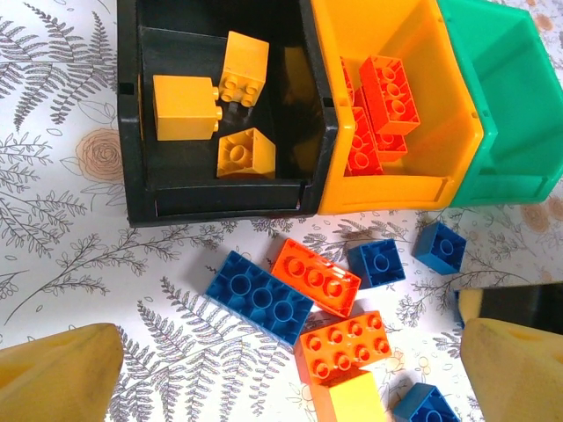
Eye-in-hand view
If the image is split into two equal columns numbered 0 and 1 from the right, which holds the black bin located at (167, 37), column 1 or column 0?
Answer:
column 1
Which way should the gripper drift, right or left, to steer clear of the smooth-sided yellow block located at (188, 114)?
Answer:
right
